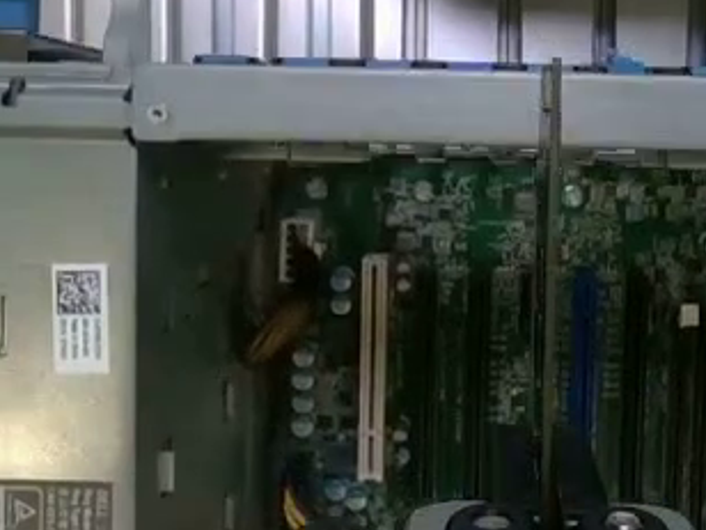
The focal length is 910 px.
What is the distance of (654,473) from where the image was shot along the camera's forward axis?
35.6 cm

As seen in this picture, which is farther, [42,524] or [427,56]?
[427,56]

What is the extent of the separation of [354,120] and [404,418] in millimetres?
187

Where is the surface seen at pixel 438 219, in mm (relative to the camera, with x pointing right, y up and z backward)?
(34, 18, -355)

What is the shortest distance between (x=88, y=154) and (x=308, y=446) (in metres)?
0.188

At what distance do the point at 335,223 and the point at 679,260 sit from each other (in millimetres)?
137

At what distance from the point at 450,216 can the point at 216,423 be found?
12.0 centimetres

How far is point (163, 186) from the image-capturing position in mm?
233

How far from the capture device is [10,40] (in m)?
0.219

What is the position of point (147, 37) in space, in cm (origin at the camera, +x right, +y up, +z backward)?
(-5.3, 5.9, -23.9)

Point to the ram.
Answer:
(551, 304)

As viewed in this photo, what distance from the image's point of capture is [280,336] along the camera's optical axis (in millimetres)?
297

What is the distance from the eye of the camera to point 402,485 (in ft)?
1.212

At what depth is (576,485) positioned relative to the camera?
12.7cm

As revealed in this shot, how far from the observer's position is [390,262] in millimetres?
348

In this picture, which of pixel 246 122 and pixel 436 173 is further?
pixel 436 173

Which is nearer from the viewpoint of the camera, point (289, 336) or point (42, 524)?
point (42, 524)

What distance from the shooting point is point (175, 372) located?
9.99 inches
